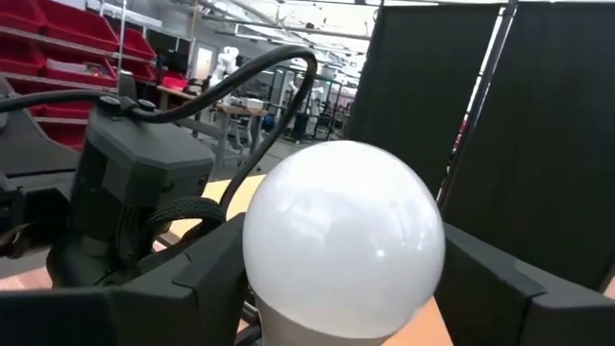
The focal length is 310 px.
Depth estimate for the spot at <494, 112>, please.
41.8 in
Between the spot at <504, 145> and the spot at <139, 228>, how far is it?
45.8 in
Give me the range from the camera to the spot at <240, 286>.
3.4 in
The spot at <187, 177> is how far from the camera?
7.1 in
